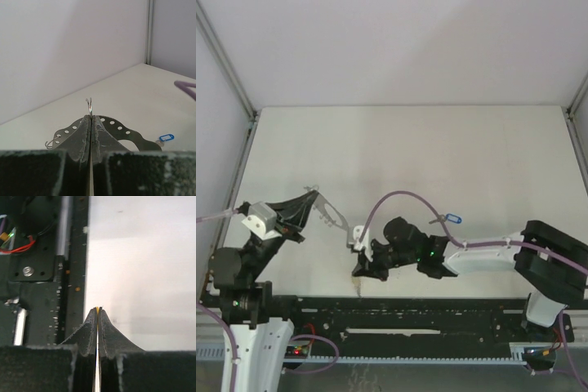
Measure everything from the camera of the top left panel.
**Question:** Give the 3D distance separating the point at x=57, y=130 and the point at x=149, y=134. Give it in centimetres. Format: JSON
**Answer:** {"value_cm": 32.3}

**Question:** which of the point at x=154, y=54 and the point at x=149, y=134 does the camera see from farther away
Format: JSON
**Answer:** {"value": "point at x=154, y=54"}

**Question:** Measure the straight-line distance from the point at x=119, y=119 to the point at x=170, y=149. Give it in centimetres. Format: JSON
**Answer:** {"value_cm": 20.8}

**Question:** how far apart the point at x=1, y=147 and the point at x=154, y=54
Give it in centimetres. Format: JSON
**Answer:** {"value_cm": 92.4}

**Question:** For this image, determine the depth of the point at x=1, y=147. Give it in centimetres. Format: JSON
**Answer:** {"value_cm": 58.7}

